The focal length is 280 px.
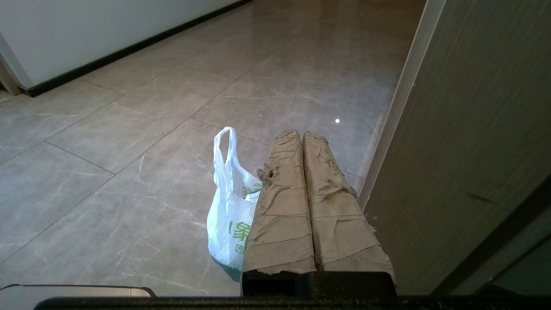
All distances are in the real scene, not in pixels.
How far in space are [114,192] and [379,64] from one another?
1670mm

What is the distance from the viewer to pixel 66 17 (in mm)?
1391

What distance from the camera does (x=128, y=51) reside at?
1759 millimetres

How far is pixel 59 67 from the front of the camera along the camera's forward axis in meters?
1.44

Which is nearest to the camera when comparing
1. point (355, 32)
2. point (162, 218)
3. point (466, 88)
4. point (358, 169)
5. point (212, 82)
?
point (466, 88)

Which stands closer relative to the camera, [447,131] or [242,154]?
[447,131]

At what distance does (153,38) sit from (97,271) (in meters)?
1.65

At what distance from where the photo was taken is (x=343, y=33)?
221.1cm

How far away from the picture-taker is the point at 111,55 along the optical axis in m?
1.67

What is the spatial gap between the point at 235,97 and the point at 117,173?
0.67 meters

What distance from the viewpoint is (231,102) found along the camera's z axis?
1395mm

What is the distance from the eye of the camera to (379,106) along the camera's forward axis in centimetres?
143.3

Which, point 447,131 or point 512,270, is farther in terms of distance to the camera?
point 512,270

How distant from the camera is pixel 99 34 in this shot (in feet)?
5.13

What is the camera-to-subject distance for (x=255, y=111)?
4.414 ft

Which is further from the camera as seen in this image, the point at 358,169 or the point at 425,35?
the point at 358,169

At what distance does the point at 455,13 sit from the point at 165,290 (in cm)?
81.4

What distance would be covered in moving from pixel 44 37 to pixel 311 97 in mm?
1344

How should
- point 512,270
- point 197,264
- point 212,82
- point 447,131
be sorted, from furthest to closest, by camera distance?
point 212,82 > point 197,264 > point 512,270 > point 447,131

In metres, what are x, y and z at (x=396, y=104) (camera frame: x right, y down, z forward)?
(0.170, -0.073, 0.392)

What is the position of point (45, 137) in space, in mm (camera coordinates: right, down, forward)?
(-962, -79, 1151)

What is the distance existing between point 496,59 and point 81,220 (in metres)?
1.06

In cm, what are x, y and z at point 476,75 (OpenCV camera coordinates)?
(21.4, -8.6, 29.3)
